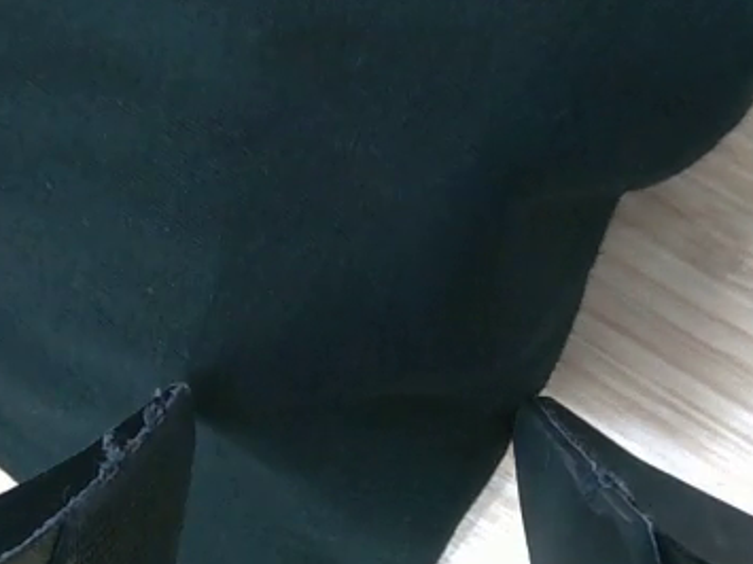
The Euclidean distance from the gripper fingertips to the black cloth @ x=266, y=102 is 0.056 m.
